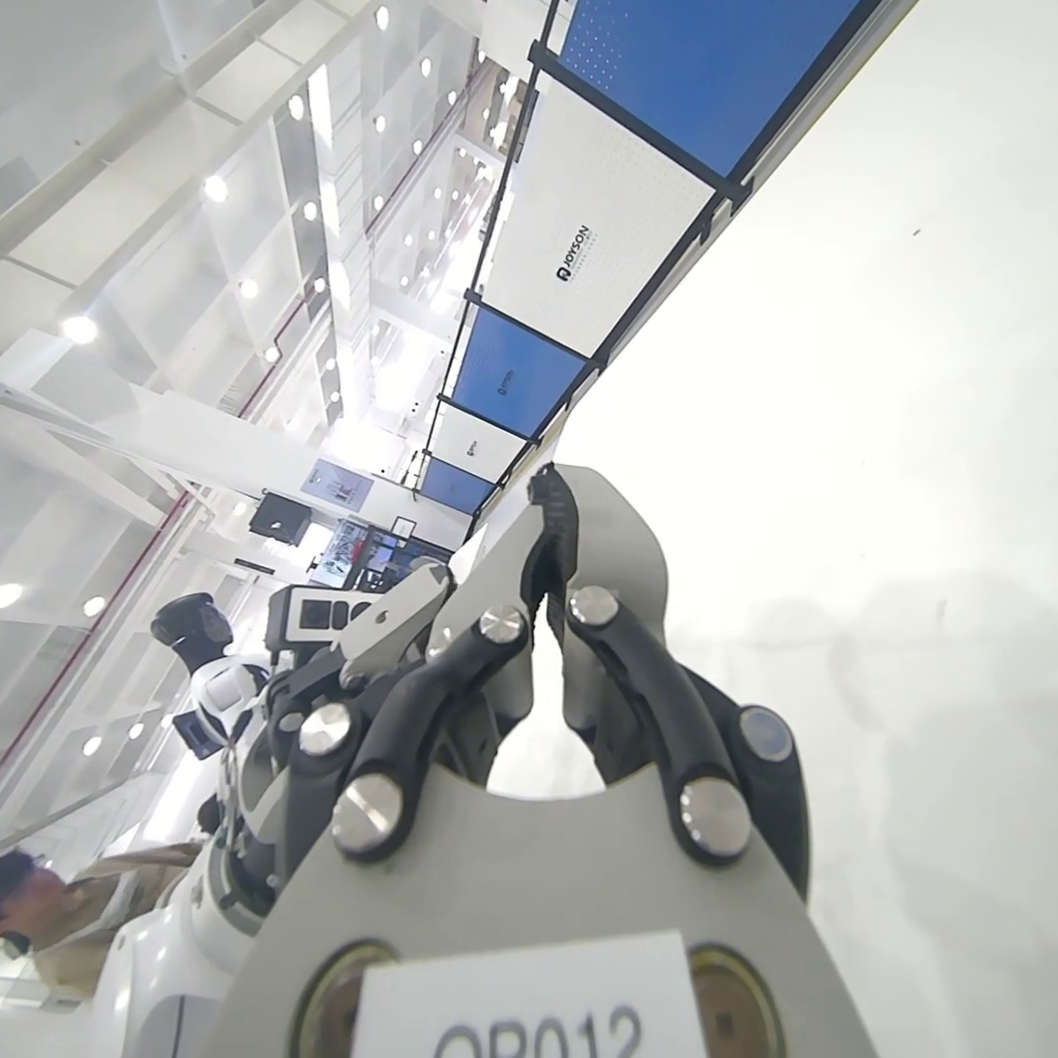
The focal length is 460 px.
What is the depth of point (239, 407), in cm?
508.6
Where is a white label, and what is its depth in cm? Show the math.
Position in the image: (596, 997)
Edges: (362, 994), (692, 994)
Span in the image = 692 − 362 = 330 px
Actual span ≈ 3.5 cm
Depth = focal length × actual span ÷ span in the image = 460 × 3.5 ÷ 330 = 4.9 cm
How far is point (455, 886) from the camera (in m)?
0.056
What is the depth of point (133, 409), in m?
3.722
